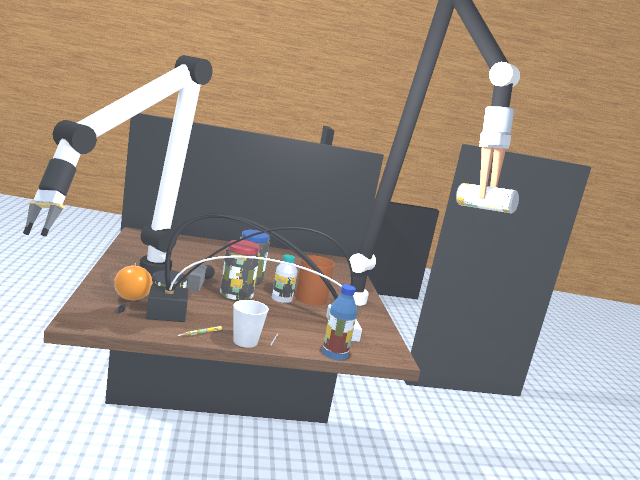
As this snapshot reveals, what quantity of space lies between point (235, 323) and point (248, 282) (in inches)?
9.23

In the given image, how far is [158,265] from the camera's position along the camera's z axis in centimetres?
149.0

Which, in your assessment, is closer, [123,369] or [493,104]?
[493,104]

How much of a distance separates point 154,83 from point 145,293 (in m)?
0.497

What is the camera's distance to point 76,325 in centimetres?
117.6

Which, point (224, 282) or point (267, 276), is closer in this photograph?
point (224, 282)

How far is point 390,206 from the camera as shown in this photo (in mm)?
3441

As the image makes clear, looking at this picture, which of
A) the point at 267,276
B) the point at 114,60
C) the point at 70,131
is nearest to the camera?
the point at 70,131

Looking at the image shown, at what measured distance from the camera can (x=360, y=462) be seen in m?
1.971

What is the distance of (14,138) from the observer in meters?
4.102

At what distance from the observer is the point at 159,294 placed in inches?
49.88

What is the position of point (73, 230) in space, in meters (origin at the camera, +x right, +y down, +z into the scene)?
(-1.599, -0.062, 3.725)

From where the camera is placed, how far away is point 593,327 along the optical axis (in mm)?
3741

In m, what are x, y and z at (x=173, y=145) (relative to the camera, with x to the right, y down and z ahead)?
(-0.369, -0.238, 1.445)

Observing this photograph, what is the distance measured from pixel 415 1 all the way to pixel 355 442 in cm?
296.6

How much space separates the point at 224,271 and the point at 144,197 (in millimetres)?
554

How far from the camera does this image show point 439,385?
2569 mm

